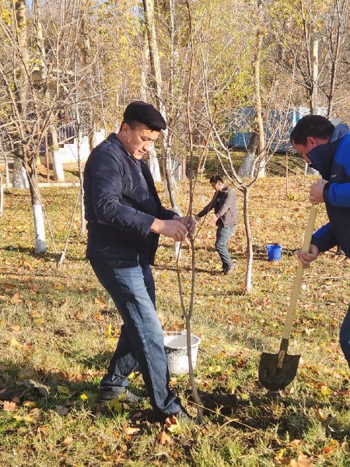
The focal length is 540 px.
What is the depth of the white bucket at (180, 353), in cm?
403.9
